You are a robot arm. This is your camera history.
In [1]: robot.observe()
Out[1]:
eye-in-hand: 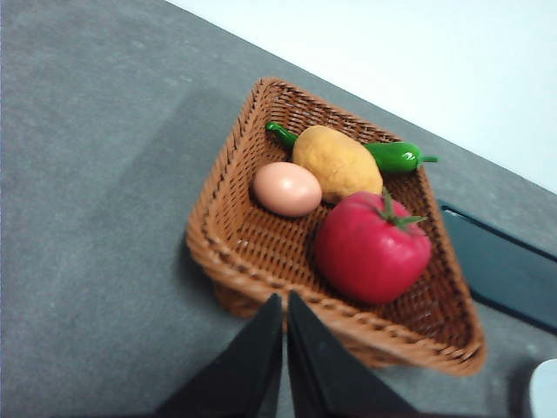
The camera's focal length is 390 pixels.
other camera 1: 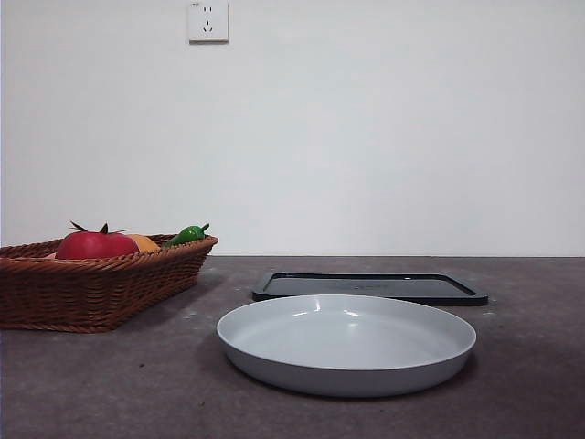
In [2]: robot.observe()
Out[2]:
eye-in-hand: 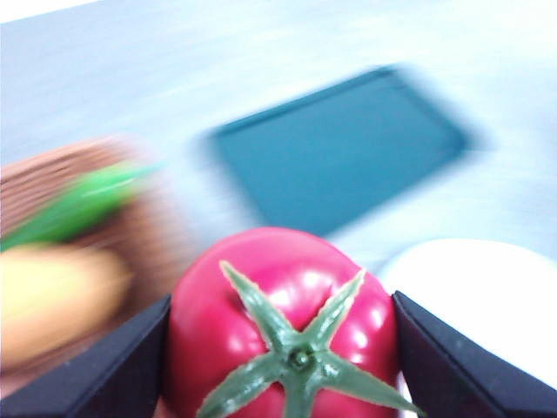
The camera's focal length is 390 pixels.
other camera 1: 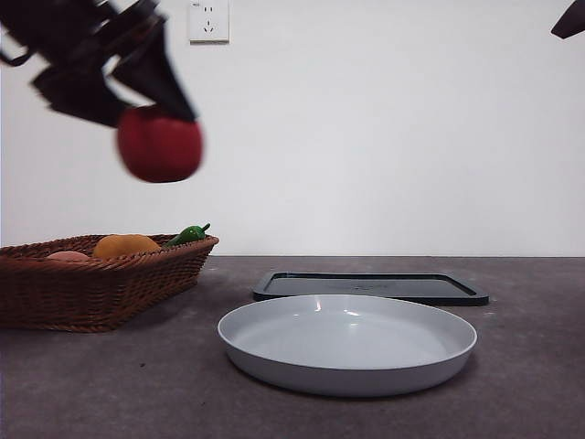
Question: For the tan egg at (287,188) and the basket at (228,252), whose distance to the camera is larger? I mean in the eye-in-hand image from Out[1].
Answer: tan egg

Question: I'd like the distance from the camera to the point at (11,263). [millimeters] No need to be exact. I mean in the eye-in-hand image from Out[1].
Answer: 217

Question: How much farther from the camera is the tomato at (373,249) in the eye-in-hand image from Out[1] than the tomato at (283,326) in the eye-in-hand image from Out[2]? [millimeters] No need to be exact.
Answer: 159

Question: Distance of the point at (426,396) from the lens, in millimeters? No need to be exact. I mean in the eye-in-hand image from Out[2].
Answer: 97

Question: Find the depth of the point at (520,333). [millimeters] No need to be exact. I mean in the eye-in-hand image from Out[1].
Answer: 391

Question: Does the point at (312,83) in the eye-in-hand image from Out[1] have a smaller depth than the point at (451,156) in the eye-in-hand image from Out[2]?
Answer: no

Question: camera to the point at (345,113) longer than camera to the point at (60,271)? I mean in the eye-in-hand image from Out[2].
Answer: yes

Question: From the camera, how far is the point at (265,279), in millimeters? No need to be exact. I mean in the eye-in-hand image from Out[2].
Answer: 107

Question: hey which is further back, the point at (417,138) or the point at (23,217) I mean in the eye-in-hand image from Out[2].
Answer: point at (417,138)

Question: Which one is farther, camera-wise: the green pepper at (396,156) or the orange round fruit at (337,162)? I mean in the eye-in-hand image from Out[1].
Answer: green pepper

